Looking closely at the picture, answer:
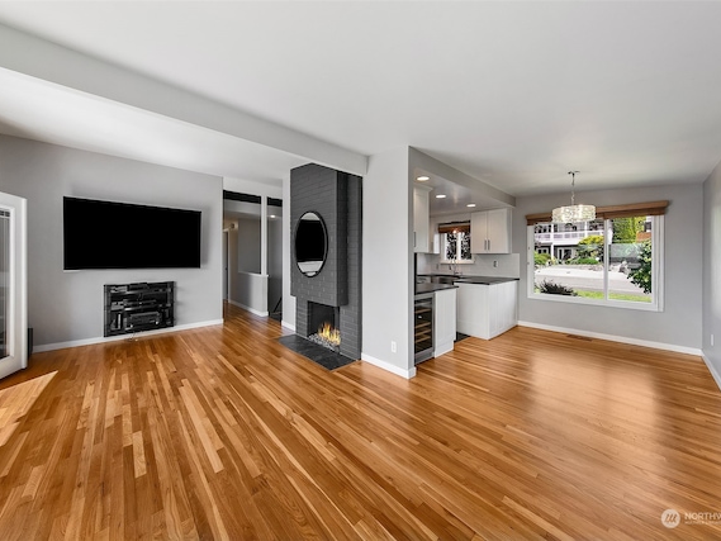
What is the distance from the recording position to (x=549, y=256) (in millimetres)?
5516

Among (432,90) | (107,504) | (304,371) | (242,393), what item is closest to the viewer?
(107,504)

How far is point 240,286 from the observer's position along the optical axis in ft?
23.6

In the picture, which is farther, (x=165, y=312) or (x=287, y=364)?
(x=165, y=312)

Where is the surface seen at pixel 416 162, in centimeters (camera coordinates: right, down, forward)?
(60, -118, 320)

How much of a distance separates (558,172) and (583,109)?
1.94 metres

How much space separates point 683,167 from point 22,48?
6.15 metres

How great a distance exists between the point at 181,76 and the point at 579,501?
3.46 meters

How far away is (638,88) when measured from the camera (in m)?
2.02

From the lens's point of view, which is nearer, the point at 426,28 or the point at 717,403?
the point at 426,28

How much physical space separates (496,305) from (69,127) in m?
6.10

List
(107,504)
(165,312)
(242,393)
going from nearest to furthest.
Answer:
(107,504) < (242,393) < (165,312)

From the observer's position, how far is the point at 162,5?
1.34m

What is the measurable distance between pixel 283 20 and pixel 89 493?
2.66 m

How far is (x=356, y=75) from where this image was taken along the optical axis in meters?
1.87

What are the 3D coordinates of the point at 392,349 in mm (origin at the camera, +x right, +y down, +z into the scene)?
(345, 893, 3308)

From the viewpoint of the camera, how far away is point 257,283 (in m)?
6.22

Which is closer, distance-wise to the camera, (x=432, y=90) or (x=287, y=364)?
(x=432, y=90)

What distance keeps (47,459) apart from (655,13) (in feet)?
13.4

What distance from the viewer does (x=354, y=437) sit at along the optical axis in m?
2.08

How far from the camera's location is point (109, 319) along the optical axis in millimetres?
4033

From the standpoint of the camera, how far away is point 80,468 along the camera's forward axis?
1668 mm

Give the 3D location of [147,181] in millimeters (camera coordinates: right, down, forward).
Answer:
(-3276, -1356, 4310)
